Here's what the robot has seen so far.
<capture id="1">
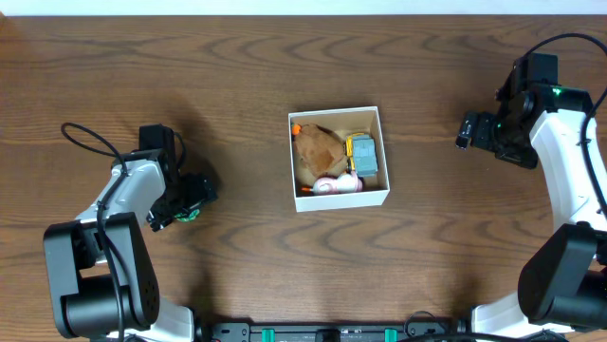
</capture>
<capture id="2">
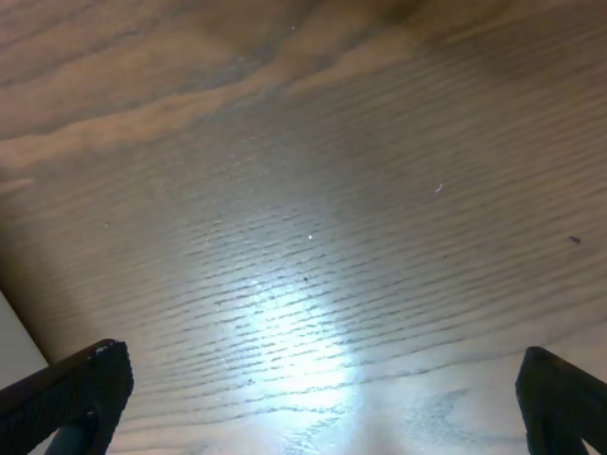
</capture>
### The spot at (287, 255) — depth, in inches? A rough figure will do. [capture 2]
9

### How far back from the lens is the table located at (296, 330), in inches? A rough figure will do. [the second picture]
9

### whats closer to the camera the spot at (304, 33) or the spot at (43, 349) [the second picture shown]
spot at (304, 33)

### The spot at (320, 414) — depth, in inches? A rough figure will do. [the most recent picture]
10

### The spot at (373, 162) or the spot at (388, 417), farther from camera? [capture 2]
spot at (388, 417)

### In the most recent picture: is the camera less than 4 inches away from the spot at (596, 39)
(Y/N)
N

